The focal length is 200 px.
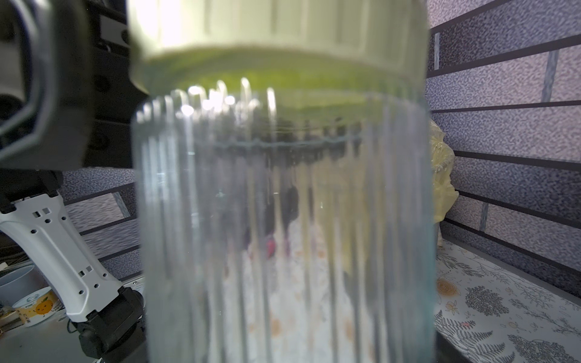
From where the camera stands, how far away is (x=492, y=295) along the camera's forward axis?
0.377 meters

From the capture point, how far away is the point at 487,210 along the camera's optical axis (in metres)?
0.466

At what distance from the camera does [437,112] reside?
508 millimetres

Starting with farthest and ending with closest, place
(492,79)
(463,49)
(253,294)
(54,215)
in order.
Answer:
(463,49)
(492,79)
(54,215)
(253,294)

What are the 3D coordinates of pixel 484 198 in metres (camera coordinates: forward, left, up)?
(0.464, -0.437, -0.034)

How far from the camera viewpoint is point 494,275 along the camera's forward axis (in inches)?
16.16

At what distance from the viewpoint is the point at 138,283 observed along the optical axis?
63.3cm

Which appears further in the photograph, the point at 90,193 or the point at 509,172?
the point at 90,193

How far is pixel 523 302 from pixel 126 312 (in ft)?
2.352

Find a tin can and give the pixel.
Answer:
(34, 304)

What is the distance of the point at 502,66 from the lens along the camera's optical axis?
1.235 ft

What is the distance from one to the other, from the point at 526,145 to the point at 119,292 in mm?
799

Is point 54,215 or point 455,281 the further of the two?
point 455,281

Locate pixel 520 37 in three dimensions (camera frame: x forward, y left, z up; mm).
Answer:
(347, -388, 232)

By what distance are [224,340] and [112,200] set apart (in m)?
0.753

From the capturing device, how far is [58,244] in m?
0.311

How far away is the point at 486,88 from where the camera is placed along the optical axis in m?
0.407

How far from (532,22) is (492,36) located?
0.172 ft
